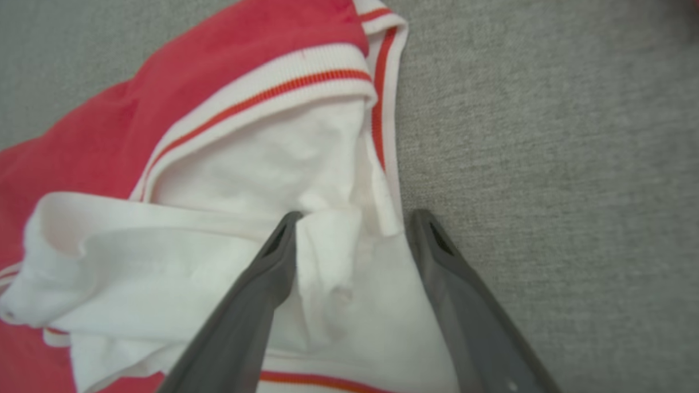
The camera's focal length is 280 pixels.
Estimate the camera's range to pixel column 269, row 306. (in mm) Roughly is fine.
74 millimeters.
From the camera, how far is pixel column 216, row 271? (in mm) Roughly is fine.
90 millimeters.
How far does the camera sit from the white sleeve located at column 238, row 180? (in mm) Roughly is fine.
91 millimeters.
